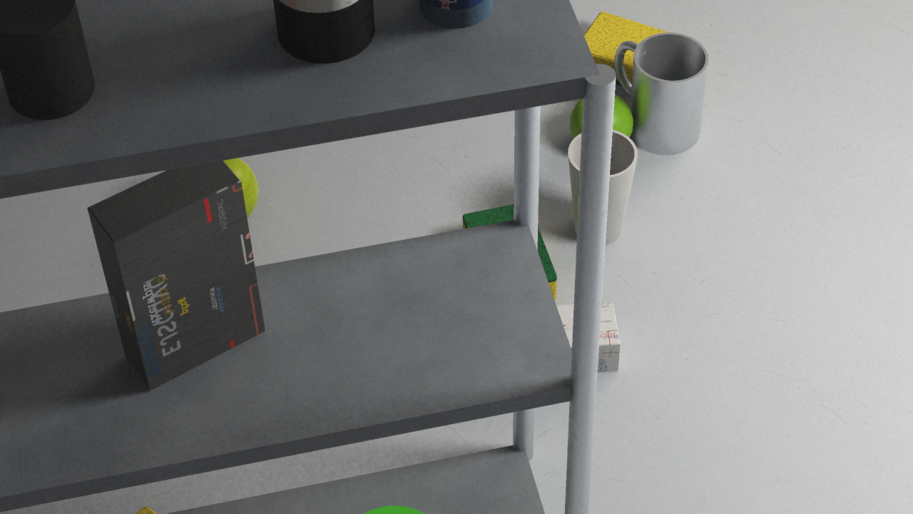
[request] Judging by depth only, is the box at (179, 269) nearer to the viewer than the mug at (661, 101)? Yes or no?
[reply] Yes
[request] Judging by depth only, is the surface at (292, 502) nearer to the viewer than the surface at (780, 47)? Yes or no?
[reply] Yes
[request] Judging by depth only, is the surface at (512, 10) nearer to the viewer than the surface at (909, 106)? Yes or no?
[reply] Yes
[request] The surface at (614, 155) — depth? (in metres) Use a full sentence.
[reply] The camera is separated from the surface at (614, 155) by 1.77 meters.
